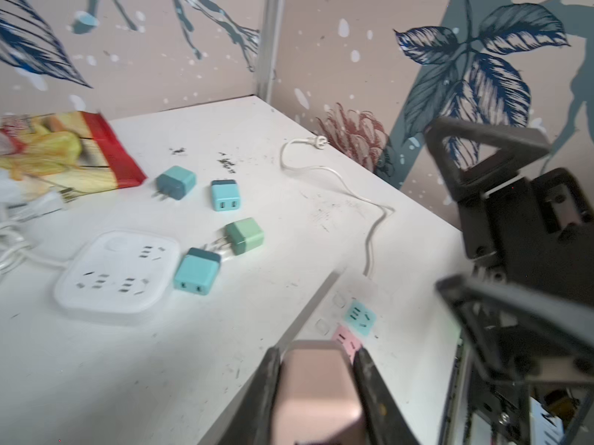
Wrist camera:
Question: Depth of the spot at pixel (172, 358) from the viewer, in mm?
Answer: Looks like 271 mm.

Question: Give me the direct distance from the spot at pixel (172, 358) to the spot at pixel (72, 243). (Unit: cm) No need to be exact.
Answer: Roughly 19 cm.

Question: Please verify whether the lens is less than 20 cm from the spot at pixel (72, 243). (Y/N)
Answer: N

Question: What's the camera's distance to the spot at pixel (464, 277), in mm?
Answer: Close to 95 mm.

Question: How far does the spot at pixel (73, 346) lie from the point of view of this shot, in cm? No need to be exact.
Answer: Roughly 26 cm from the viewpoint.

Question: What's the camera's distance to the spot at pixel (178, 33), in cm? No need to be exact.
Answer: Estimated at 55 cm.

